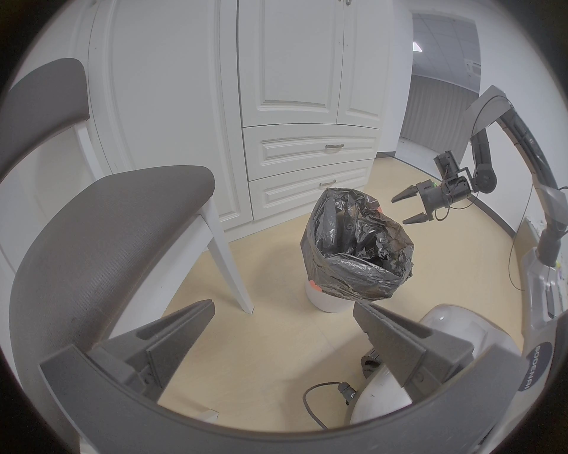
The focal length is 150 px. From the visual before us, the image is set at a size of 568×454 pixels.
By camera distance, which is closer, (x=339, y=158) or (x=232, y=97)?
(x=232, y=97)

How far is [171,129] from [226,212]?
1.072ft

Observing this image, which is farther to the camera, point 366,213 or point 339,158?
point 339,158

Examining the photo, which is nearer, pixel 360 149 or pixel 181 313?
pixel 181 313

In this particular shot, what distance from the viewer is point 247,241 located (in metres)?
0.661

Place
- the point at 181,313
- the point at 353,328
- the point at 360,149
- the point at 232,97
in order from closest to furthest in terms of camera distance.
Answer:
the point at 181,313
the point at 232,97
the point at 353,328
the point at 360,149

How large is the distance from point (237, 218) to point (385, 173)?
5.107 ft

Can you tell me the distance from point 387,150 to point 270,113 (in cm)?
220.4

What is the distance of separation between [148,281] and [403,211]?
120.6cm

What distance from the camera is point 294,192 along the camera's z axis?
2.185 ft

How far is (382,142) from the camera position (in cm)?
164.1

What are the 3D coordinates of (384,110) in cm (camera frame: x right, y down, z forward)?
(55.3, -64.4, 62.0)

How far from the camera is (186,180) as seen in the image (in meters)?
0.144

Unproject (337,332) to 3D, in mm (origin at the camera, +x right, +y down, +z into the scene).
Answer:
(161, 316, 391)

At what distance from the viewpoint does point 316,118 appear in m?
0.495

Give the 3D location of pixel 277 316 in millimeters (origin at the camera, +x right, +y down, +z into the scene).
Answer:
(-19, 276, 436)

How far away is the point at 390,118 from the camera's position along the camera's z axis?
1.447 m

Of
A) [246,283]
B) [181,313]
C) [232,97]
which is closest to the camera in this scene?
[181,313]

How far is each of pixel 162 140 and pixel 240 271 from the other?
1.619 feet

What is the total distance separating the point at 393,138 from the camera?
1.716 m

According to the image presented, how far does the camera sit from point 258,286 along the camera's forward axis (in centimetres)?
50.9

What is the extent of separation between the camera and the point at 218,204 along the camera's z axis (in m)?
0.514

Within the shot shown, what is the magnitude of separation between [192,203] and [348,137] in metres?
0.739
